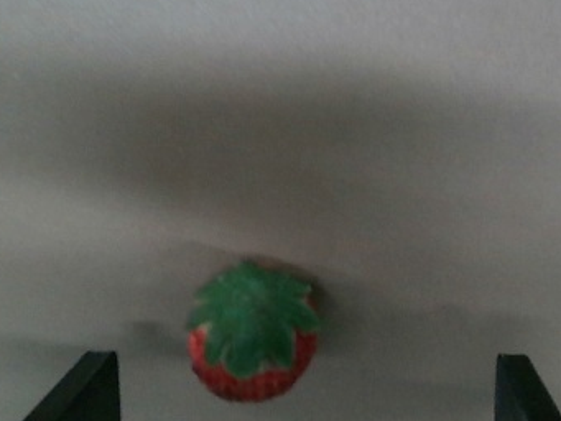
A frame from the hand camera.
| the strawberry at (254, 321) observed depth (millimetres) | 147 |
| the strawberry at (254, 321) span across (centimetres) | 3 |
